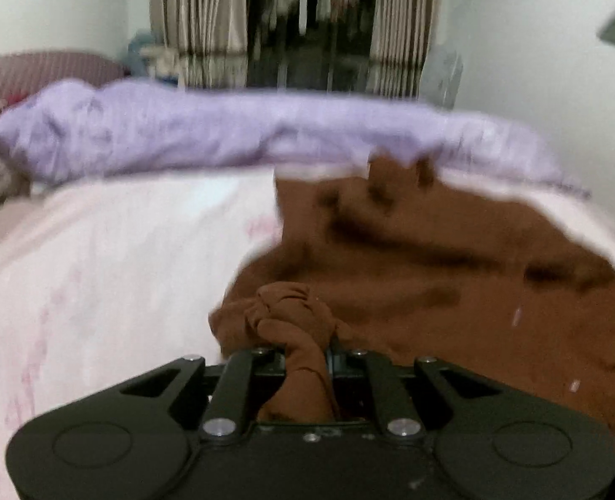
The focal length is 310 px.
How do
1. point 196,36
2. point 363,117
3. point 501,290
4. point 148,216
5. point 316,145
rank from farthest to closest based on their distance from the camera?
point 196,36
point 363,117
point 316,145
point 148,216
point 501,290

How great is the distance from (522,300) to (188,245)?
412 mm

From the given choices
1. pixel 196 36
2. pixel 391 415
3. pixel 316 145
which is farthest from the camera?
pixel 196 36

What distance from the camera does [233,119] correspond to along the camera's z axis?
782 mm

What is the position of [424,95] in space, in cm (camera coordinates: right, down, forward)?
(101.2, -135.8, 236.2)

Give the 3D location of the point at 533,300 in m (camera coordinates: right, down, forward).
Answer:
(0.261, 0.057, 0.292)

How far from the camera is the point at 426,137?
0.695 metres

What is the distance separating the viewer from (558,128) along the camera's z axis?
1.232 meters

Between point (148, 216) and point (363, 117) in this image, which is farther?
point (363, 117)

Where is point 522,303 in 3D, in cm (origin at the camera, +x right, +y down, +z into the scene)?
(24.0, 5.8, 28.8)

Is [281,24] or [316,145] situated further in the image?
[281,24]

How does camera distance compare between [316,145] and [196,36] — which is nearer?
[316,145]

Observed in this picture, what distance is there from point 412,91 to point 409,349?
2777 mm

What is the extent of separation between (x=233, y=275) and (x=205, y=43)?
240.6 centimetres

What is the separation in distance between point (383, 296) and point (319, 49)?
11.775 ft

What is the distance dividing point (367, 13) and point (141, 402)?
366.8 centimetres

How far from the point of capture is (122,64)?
1.818 meters

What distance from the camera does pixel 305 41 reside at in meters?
2.888

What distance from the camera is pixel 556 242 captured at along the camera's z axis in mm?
363

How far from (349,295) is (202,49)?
2.480 m

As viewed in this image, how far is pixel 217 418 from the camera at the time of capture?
6.1 centimetres

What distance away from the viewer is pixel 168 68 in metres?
1.981

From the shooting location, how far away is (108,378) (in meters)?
0.205
